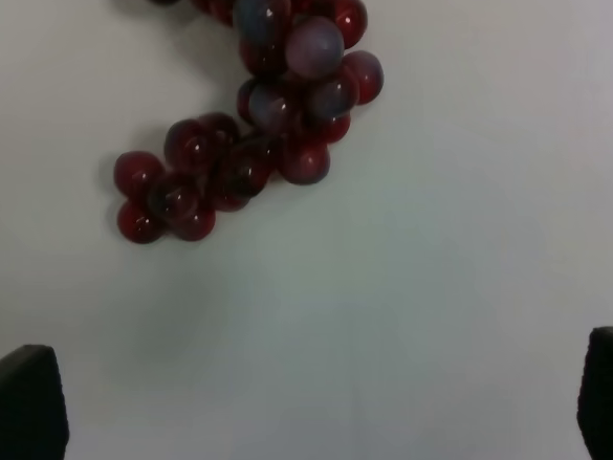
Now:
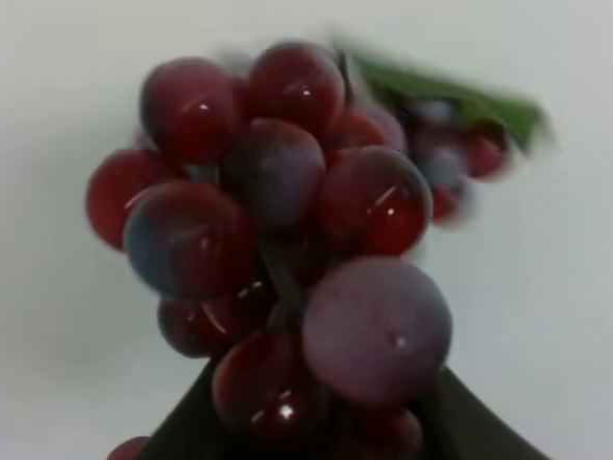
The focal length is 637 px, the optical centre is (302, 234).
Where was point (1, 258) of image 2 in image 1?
out of view
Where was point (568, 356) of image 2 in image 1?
[486, 275]
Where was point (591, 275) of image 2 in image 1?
[510, 192]
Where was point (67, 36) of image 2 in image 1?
out of view
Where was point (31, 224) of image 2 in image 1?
out of view
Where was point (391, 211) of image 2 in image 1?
moved
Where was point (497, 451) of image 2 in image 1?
on the gripper
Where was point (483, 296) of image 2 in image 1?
[406, 211]
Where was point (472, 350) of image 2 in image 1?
[393, 267]
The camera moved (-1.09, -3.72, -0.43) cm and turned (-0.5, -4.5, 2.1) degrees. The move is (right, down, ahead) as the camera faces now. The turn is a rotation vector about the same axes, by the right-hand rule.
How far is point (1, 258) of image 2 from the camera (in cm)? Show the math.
Same point in image 1: out of view, so can't triangulate
Depth ≈ 27.3 cm
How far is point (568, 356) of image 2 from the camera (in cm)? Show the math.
Same point in image 1: (486, 275)
Lens distortion: small
With the camera's turn undone = (486, 275) rotated by (0.5, 4.5, -2.1) degrees = (543, 263)
Parallax in y = 263 - 356 = -93 px
Pixels from centre = 263 - 234 = 29 px
Depth = (focal length · move down - pixels from centre · move ahead) / parallax = (637 · (-3.72) - 29 · (-0.43)) / (-93) = (-2369.64 - (-12.47)) / (-93) = -2357.17 / (-93) = 25.3 cm
